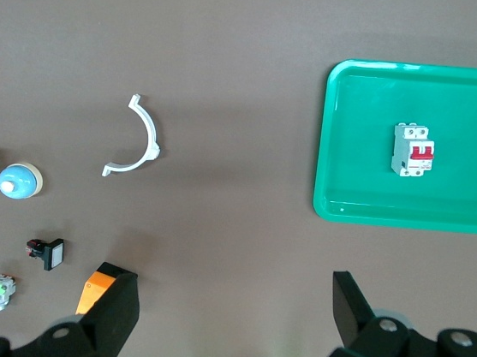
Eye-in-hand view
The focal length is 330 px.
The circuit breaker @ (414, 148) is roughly 2.4 inches across.
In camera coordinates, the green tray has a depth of 20.7 inches.
